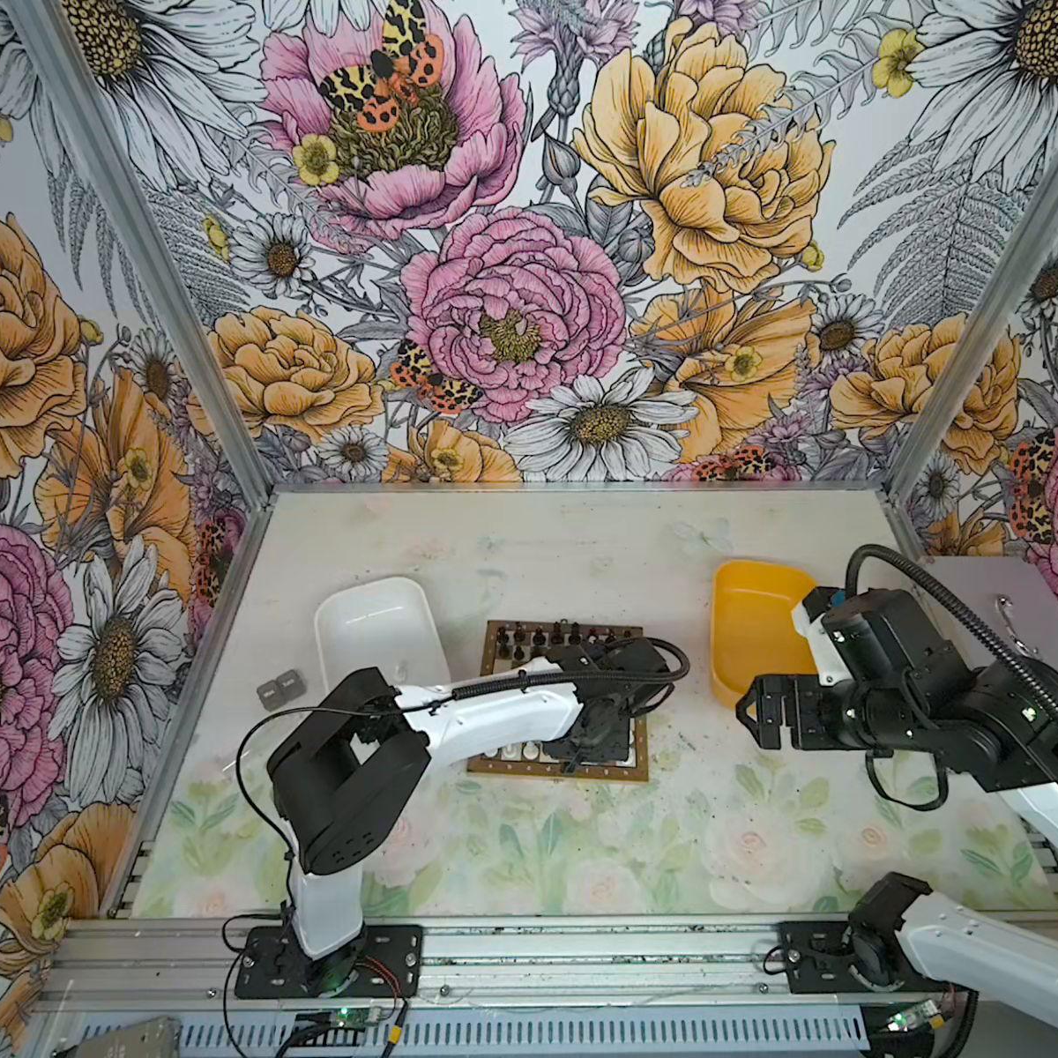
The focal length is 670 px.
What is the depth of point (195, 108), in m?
0.815
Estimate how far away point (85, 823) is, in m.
0.807
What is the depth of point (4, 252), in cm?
69.8
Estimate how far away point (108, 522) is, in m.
0.858
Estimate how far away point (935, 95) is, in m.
0.814
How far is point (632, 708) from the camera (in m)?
0.715
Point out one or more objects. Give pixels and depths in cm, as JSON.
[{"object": "white cable duct", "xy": [798, 1035], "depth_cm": 71.3}]
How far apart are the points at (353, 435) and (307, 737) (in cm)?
80.1
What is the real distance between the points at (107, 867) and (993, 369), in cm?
143.2
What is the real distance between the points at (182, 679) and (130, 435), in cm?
37.5
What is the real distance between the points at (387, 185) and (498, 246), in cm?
16.4
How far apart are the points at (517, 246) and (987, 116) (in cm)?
61.2
